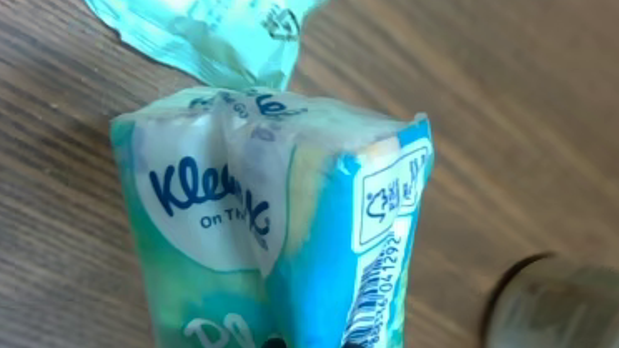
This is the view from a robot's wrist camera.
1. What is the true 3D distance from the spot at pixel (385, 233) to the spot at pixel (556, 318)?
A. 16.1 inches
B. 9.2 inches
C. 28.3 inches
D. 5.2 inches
D. 5.2 inches
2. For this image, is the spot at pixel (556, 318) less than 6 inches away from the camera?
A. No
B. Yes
A. No
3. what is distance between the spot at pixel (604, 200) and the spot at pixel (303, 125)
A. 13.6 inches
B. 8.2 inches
B. 8.2 inches
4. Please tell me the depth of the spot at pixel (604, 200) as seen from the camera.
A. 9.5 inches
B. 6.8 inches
A. 9.5 inches
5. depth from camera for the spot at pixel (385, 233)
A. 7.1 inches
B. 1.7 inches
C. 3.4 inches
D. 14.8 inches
C. 3.4 inches
